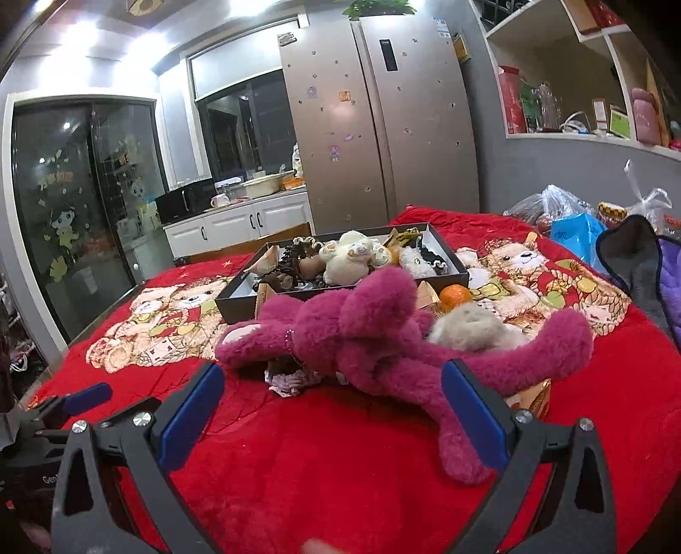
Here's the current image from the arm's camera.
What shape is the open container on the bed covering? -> Rectangular and shallow
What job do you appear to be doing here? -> I seem to be handling plush toys, probably tidying them around a box.
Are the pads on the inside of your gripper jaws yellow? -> No, the pads on my gripper jaws are blue.
The red blanket at (324, 460) is it farther from camera than the dark shallow box at (238, 305)? -> No.
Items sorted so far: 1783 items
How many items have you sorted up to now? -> 1783 items
Which is at less depth: the steel fridge at (383, 128) or the fluffy beige toy at (473, 326)? -> The fluffy beige toy.
Does the spot at pixel (277, 289) appear deeper in the image than the spot at pixel (167, 217)? -> No.
Depth of the cream plush toy at (347, 258) from the viewer in centimeters? -> 31.2 centimeters.
